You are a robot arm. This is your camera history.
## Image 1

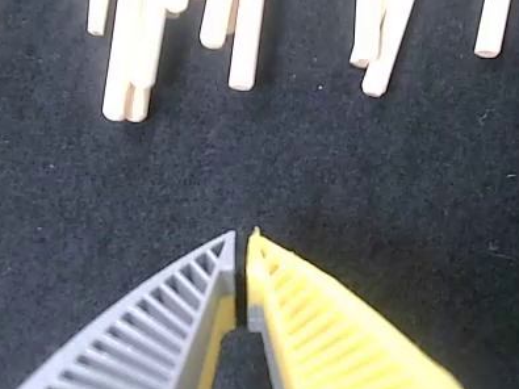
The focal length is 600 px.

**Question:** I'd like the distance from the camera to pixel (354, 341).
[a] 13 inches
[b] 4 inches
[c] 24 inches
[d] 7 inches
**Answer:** [b] 4 inches

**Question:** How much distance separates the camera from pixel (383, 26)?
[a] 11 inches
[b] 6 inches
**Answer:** [b] 6 inches

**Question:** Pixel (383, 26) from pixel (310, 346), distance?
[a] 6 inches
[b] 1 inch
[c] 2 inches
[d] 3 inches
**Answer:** [d] 3 inches

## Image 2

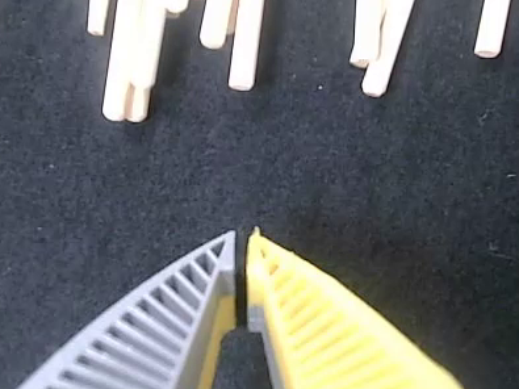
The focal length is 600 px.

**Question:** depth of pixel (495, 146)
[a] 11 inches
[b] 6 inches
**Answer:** [b] 6 inches

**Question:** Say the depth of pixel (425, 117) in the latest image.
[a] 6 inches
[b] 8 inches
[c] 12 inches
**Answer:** [a] 6 inches

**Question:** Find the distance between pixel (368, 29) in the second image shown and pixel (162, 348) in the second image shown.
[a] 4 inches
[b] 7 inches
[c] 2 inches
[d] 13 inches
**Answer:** [a] 4 inches

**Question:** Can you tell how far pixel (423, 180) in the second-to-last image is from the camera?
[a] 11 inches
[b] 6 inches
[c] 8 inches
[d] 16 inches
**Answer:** [b] 6 inches

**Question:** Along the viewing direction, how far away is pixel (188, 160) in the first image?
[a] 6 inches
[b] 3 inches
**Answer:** [a] 6 inches

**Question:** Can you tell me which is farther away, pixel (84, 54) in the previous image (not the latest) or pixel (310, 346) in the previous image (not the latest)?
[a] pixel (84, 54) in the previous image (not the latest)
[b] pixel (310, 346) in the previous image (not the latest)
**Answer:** [a] pixel (84, 54) in the previous image (not the latest)

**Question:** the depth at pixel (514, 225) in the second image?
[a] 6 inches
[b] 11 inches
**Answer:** [a] 6 inches

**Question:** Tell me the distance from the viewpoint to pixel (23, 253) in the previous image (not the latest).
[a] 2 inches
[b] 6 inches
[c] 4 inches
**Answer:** [b] 6 inches

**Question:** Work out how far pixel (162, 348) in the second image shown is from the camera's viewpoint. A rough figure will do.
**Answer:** 4 inches

